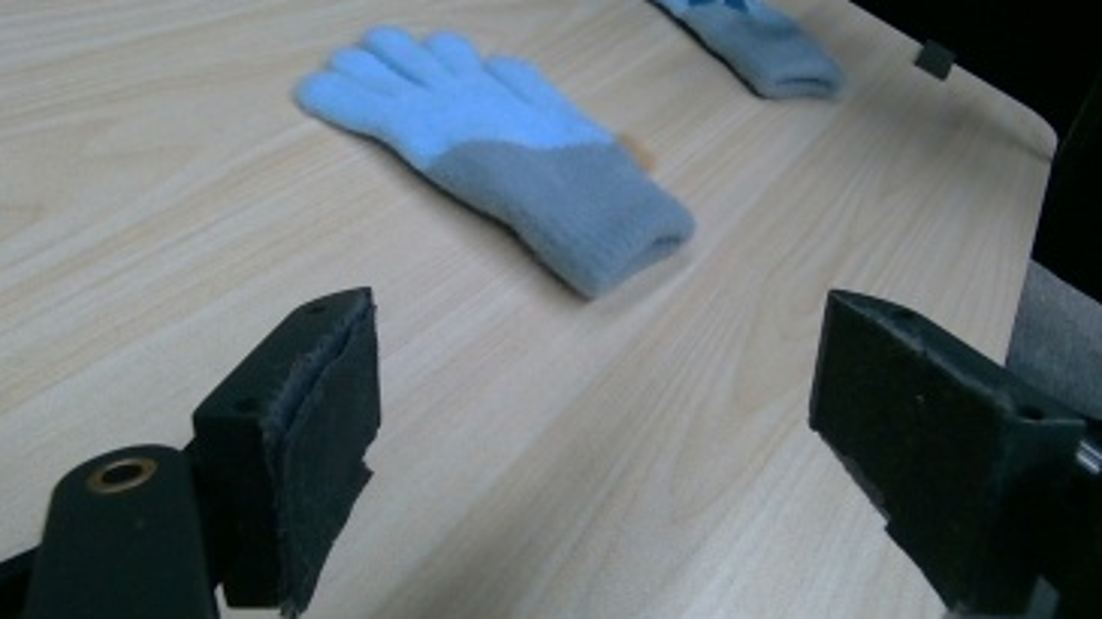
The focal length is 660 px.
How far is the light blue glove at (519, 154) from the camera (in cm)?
23.6
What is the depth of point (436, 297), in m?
0.182
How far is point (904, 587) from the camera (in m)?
0.166
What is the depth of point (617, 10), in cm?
32.7
